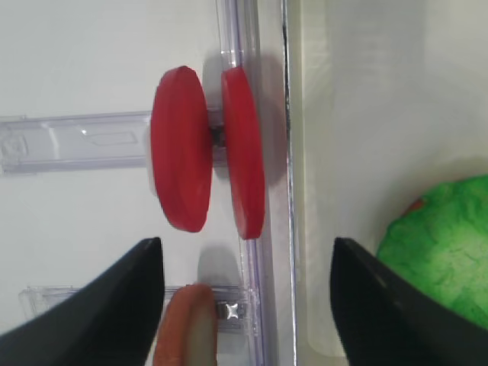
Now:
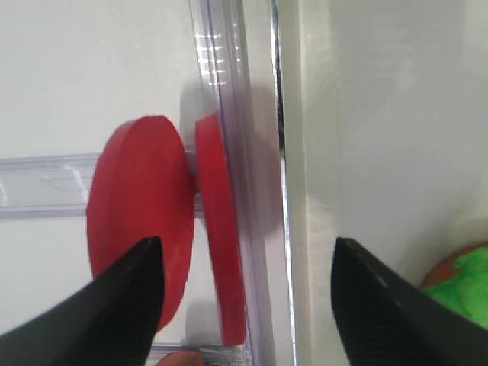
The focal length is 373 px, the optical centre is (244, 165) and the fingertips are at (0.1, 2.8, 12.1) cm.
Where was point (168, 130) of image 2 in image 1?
[197, 85]
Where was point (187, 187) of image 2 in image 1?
[207, 139]
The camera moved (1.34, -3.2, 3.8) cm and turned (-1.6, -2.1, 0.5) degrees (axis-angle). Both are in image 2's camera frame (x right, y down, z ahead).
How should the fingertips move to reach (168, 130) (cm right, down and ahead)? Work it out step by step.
In image 1: (197, 85)
Lens distortion: small
Corrected for the turn = (197, 85) rotated by (1.6, 2.1, -0.5) degrees = (210, 75)
Shift in y = 75 - 130 = -55 px
Pixels from centre = 75 - 165 = -90 px
Depth = (focal length · move down - pixels from centre · move ahead) / shift = (373 · (-3.2) - (-90) · 3.8) / (-55) = (-1193.6 - (-342)) / (-55) = -851.6 / (-55) = 15.5 cm
Right of the camera = (x - centre x) · depth / focal length = (168 - 244) · 15.5 / 373 = -3.2 cm
Down from the camera = (y - centre y) · depth / focal length = (130 - 165) · 15.5 / 373 = -1.5 cm
From the fingertips = (right, down, depth) - fingertips = (-3.2, -1.5, 15.5) - (0.1, 2.8, 12.1) = (-3.3, -4.3, 3.4) cm
Between the fingers? no
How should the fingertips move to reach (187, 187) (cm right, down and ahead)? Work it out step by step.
In image 1: (207, 139)
Lens distortion: small
Corrected for the turn = (207, 139) rotated by (1.6, 2.1, -0.5) degrees = (220, 129)
Shift in y = 129 - 187 = -58 px
Pixels from centre = 129 - 165 = -36 px
Depth = (focal length · move down - pixels from centre · move ahead) / shift = (373 · (-3.2) - (-36) · 3.8) / (-58) = (-1193.6 - (-136.8)) / (-58) = -1056.8 / (-58) = 18.2 cm
Right of the camera = (x - centre x) · depth / focal length = (187 - 244) · 18.2 / 373 = -2.8 cm
Down from the camera = (y - centre y) · depth / focal length = (187 - 165) · 18.2 / 373 = 1.1 cm
From the fingertips = (right, down, depth) - fingertips = (-2.8, 1.1, 18.2) - (0.1, 2.8, 12.1) = (-2.9, -1.7, 6.1) cm
Between the fingers? no
